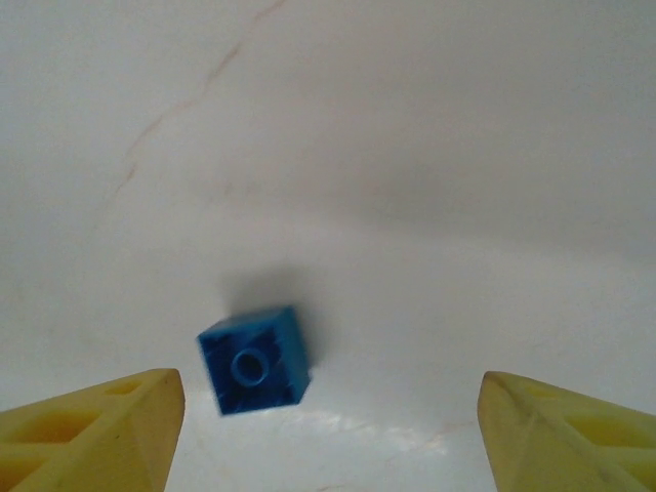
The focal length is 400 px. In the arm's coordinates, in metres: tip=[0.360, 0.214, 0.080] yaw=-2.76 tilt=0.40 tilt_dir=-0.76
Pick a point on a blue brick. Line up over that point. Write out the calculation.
Blue brick: pixel (253, 361)
Spot straight below the gripper: (359, 316)
Offset right in the picture ≈ -0.037 m
Offset up in the picture ≈ -0.014 m
Picture right, in the arm's axes = (cos(yaw), sin(yaw)) = (cos(-2.76), sin(-2.76)) = (-0.928, -0.372)
Picture up, in the arm's axes = (-sin(yaw), cos(yaw)) = (0.372, -0.928)
Move = offset right × picture right + offset up × picture up = -0.037 × (-0.928, -0.372) + (-0.014) × (0.372, -0.928) = (0.029, 0.027) m
Target = tip + move = (0.360, 0.214) + (0.029, 0.027) = (0.389, 0.241) m
Distance to move = √(0.029² + 0.027²) = 0.040 m
Already lined up (within 0.02 m)? 0.040 ≥ 0.02, so no
